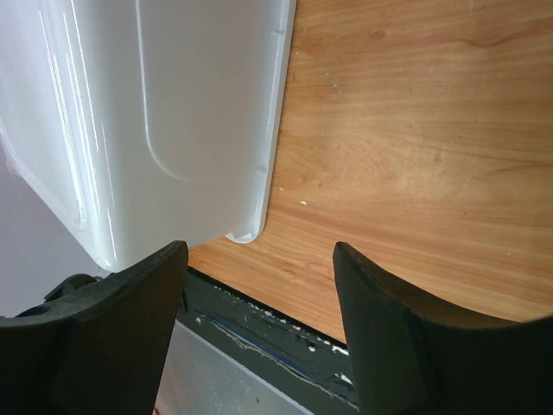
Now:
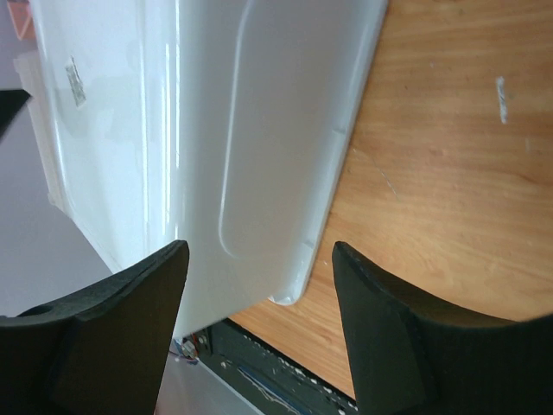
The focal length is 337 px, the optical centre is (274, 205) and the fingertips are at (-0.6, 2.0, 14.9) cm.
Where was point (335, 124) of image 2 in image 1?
[274, 25]
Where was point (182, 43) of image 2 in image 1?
out of view
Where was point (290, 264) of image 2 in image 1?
[247, 196]
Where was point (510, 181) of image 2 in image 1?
[455, 50]
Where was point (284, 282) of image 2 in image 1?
[243, 217]
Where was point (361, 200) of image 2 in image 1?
[309, 109]
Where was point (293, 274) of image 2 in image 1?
[251, 207]
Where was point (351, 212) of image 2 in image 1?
[300, 125]
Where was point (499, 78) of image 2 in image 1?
out of view
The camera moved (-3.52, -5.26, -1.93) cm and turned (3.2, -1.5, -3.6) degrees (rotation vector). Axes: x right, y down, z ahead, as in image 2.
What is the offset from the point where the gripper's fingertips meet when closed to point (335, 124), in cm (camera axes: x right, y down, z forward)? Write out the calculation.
Same point in image 1: (274, 25)
Lens distortion: small
Corrected for the turn = (274, 25) rotated by (-3.2, 1.5, 3.6) degrees = (293, 49)
Parallax in y = 49 - 124 = -75 px
Pixels from centre = 49 - 205 = -156 px
Depth = (focal length * move down - pixels from centre * move ahead) / parallax = (337 * (-5.26) - (-156) * (-1.93)) / (-75) = (-1772.62 - 301.08) / (-75) = -2073.7 / (-75) = 27.6 cm
Right of the camera = (x - centre x) * depth / focal length = (335 - 274) * 27.6 / 337 = 5.0 cm
Down from the camera = (y - centre y) * depth / focal length = (124 - 205) * 27.6 / 337 = -6.6 cm
Offset = (right, down, depth) - fingertips = (5.0, -6.6, 27.6) - (-0.6, 2.0, 14.9) = (5.6, -8.6, 12.7) cm
Is that point where the fingertips would close? no
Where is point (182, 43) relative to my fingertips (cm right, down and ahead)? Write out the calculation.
Same point in image 1: out of view, so can't triangulate
Estimated depth ≈ 17.3 cm
Right of the camera = (x - centre x) * depth / focal length = (182 - 274) * 17.3 / 337 = -4.7 cm
Down from the camera = (y - centre y) * depth / focal length = (43 - 205) * 17.3 / 337 = -8.3 cm
Offset = (right, down, depth) - fingertips = (-4.7, -8.3, 17.3) - (-0.6, 2.0, 14.9) = (-4.1, -10.3, 2.4) cm
Is that point where the fingertips would close? no
